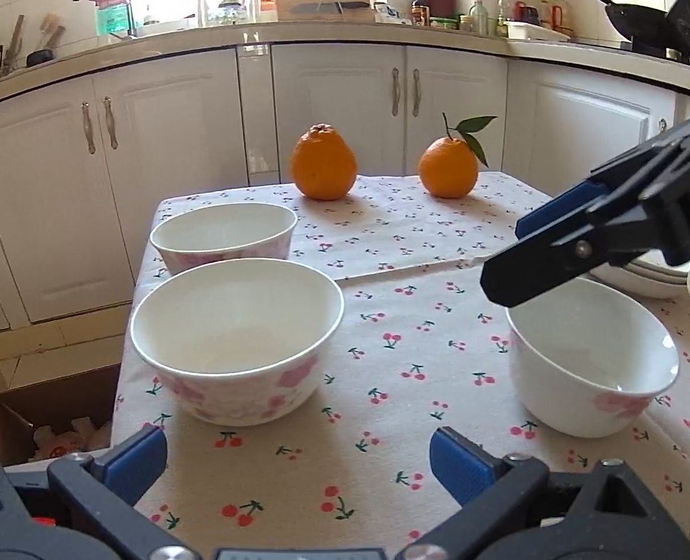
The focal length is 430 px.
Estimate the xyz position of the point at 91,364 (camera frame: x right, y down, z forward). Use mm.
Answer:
(-744, 236, 1096)

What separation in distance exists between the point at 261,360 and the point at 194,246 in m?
0.132

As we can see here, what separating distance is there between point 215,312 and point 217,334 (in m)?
0.013

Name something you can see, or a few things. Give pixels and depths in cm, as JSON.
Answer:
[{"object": "cherry-print tablecloth", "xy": [362, 346], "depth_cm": 27.8}]

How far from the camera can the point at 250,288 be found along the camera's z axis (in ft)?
0.855

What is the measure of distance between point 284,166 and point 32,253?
30.41 inches

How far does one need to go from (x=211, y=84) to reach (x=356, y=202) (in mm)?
711

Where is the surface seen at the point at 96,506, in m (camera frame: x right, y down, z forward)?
(-0.047, 0.042, 0.063)

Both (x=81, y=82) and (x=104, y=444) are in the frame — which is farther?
(x=81, y=82)

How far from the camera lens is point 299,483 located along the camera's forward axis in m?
0.182

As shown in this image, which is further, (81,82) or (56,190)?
(56,190)

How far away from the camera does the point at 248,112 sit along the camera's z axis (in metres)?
1.065

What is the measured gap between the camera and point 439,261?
379 mm

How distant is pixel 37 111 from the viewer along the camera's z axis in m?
0.841

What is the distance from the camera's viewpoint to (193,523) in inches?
6.21

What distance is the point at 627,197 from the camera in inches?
4.11

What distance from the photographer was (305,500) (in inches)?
6.84

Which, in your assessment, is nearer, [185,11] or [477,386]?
[477,386]
